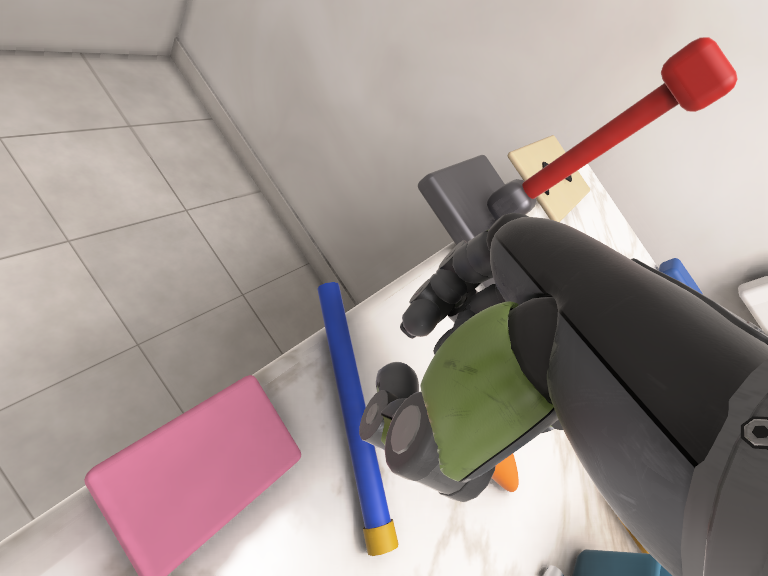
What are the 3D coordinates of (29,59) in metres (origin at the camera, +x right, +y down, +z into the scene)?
(-0.961, -0.619, 1.063)

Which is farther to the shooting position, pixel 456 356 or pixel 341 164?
pixel 341 164

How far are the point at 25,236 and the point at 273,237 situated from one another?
2.004 ft

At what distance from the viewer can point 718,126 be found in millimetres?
623

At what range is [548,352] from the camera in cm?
8.1

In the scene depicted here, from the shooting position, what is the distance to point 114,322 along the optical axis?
3.056 feet

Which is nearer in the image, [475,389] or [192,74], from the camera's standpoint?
[475,389]

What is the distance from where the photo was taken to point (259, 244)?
1.261m

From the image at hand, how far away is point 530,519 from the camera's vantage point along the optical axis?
0.241 meters

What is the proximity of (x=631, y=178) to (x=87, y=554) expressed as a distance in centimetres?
85.6

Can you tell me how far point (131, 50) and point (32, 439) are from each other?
1.162 meters

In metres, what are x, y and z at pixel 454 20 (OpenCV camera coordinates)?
(0.142, -0.538, 0.789)

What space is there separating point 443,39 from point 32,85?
108.0cm

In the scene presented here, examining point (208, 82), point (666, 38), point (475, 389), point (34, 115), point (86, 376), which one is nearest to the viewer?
point (475, 389)

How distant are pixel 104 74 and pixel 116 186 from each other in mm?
400

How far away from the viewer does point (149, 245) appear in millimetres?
1053

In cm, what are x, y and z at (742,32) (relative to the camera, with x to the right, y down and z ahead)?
(52.1, -37.1, 57.0)

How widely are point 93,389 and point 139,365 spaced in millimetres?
98

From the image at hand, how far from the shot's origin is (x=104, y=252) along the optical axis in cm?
98.0

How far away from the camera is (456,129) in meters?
0.873

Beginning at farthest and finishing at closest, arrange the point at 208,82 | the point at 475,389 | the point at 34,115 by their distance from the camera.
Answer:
the point at 208,82, the point at 34,115, the point at 475,389

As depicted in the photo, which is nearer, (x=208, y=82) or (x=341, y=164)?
(x=341, y=164)

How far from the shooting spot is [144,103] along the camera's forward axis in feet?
4.001
